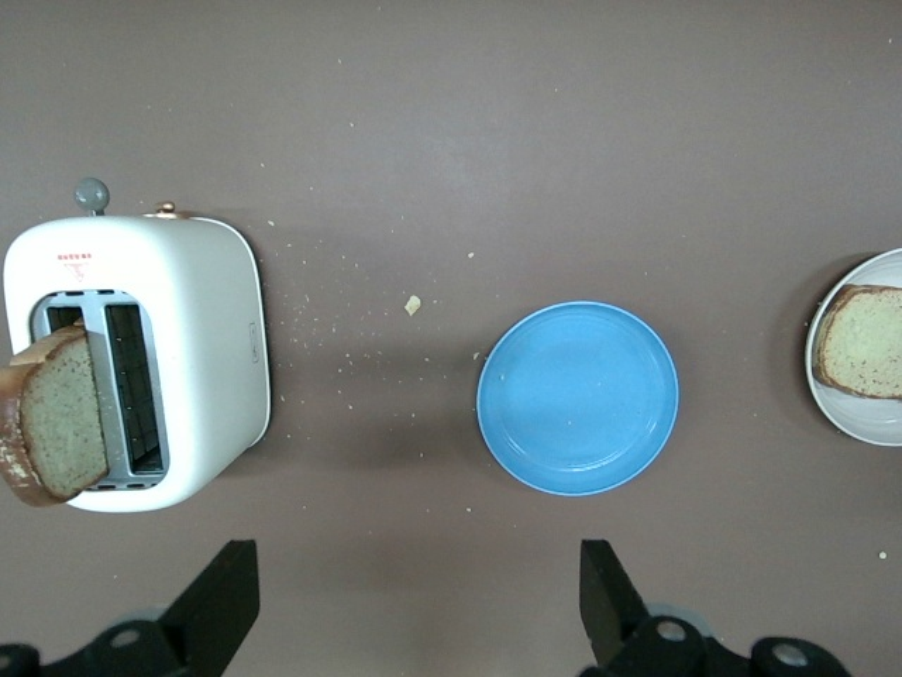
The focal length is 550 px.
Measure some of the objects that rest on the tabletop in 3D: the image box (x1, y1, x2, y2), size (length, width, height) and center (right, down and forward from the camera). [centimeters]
1. blue plate: [476, 302, 678, 496]; [19.3, 19.3, 1.7]; [12.6, 6.2, 55.1] cm

